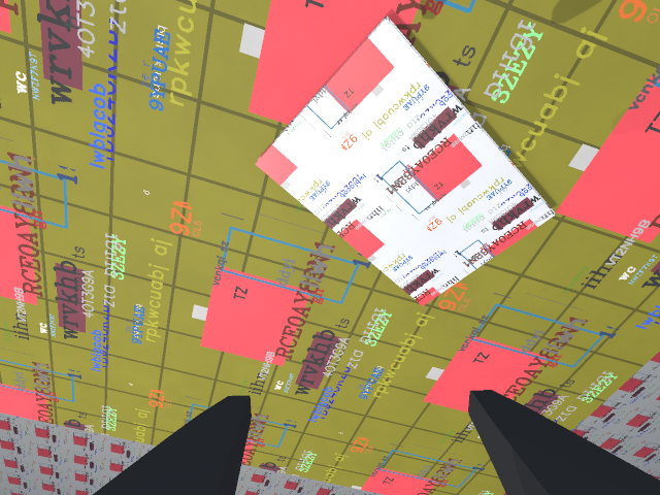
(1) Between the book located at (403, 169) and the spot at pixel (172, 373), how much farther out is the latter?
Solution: 133 millimetres
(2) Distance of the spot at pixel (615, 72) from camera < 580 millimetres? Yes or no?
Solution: yes
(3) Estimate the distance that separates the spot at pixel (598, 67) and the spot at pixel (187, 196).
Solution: 278 millimetres
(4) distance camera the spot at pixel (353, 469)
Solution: 482 millimetres
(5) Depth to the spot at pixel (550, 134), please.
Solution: 263 millimetres
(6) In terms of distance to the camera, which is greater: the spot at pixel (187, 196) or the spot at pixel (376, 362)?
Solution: the spot at pixel (376, 362)
